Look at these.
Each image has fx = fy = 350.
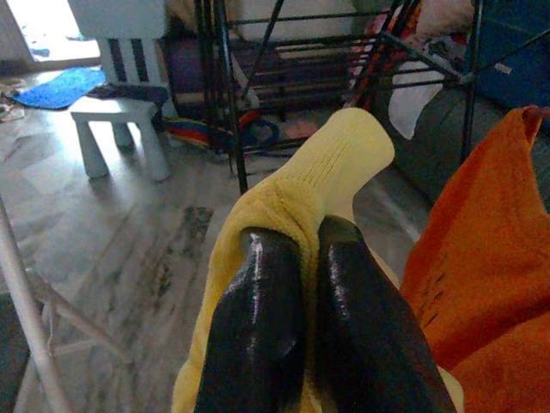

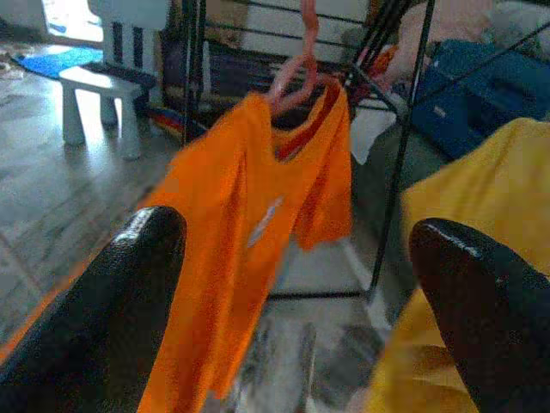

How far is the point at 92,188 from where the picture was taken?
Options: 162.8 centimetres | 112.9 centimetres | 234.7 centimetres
112.9 centimetres
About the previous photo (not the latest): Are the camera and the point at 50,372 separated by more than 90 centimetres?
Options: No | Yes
No
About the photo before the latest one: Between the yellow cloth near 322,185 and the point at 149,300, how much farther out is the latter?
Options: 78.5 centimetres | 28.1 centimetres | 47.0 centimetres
78.5 centimetres
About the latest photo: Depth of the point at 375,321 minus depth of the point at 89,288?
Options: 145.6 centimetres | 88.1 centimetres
88.1 centimetres
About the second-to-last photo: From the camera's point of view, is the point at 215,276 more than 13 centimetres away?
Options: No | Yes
No
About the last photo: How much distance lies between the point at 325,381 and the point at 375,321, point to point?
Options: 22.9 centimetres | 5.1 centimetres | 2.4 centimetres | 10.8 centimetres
22.9 centimetres
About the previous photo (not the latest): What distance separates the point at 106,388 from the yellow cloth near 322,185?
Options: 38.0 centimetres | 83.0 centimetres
83.0 centimetres
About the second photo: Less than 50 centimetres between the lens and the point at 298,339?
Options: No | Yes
No
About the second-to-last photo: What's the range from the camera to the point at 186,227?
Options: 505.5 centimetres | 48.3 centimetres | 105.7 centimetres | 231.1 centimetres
105.7 centimetres
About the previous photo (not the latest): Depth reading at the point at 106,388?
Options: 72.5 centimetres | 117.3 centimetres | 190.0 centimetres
72.5 centimetres
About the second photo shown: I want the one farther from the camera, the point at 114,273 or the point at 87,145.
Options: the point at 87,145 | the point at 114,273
the point at 87,145
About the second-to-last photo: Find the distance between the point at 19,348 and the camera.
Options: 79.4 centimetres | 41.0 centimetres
41.0 centimetres
